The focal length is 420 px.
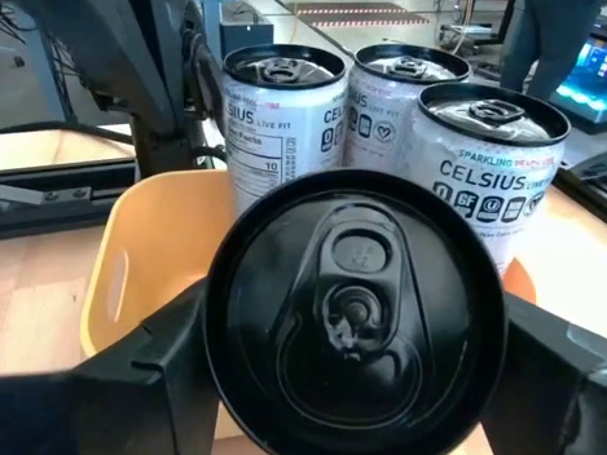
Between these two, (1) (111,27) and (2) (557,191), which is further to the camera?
(2) (557,191)

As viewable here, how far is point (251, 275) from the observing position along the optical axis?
8.7cm

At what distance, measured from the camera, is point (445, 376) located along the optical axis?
0.268ft

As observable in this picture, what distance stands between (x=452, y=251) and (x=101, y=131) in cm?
47.6

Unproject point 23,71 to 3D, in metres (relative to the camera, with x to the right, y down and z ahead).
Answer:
(-1.858, -1.037, 2.779)

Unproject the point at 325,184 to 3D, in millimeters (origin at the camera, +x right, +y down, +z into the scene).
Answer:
(5, -9, 90)

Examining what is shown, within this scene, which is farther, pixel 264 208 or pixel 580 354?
pixel 264 208

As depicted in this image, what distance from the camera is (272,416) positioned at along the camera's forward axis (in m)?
0.082

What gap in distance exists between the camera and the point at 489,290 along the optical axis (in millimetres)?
83

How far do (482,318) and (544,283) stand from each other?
274 mm

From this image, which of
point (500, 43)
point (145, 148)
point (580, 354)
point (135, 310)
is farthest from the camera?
point (500, 43)

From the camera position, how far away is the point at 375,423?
0.263ft

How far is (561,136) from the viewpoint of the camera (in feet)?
0.462

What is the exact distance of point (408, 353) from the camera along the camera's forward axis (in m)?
0.081

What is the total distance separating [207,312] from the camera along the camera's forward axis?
3.16 inches

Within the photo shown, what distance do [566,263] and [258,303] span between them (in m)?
0.333

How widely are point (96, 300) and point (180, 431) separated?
0.134 meters

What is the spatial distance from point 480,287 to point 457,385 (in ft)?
0.066

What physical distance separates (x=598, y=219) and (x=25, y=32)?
1.707m

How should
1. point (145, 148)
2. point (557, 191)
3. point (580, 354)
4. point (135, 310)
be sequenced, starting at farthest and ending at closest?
point (557, 191) → point (145, 148) → point (135, 310) → point (580, 354)

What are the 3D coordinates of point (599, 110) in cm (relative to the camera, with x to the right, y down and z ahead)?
(181.1, -71.6, 251.3)

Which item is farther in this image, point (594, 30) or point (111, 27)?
point (594, 30)

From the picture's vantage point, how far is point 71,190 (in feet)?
1.120
